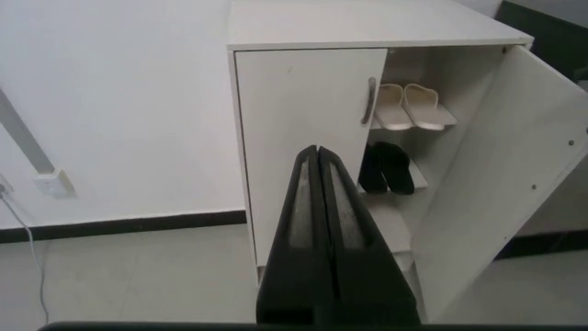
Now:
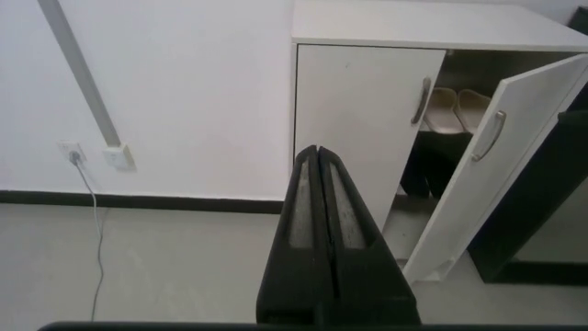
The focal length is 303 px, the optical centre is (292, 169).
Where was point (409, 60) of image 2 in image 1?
[352, 60]
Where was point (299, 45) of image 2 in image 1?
[235, 52]
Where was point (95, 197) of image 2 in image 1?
[29, 230]
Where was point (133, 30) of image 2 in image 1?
[50, 42]
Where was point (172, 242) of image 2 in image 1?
[127, 268]
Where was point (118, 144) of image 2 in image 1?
[52, 170]
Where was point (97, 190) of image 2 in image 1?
[32, 223]
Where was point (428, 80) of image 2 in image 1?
[373, 79]
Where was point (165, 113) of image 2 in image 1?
[102, 131]
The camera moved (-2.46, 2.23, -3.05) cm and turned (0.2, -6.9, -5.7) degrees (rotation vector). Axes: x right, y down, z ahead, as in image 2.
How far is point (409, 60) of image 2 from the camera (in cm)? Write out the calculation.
Match in image 1: (352, 60)
Lens distortion: small
With the camera's turn undone = (352, 60) rotated by (-0.2, 6.9, 5.7) degrees = (402, 66)
Shift in x = 402 - 409 = -7 px, too small to triangulate
Depth ≈ 52.4 cm
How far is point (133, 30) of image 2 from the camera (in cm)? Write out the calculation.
Match in image 1: (50, 42)
Lens distortion: small
With the camera's turn undone = (50, 42) rotated by (-0.2, 6.9, 5.7) degrees = (117, 33)
Shift in x = 117 - 133 = -16 px
Pixels from centre = 117 - 292 = -175 px
Depth = (focal length · move right - pixels from centre · move ahead) / shift = (303 · (-2.46) - (-175) · (-3.05)) / (-16) = (-745.38 - 533.75) / (-16) = -1279.13 / (-16) = 79.9 cm
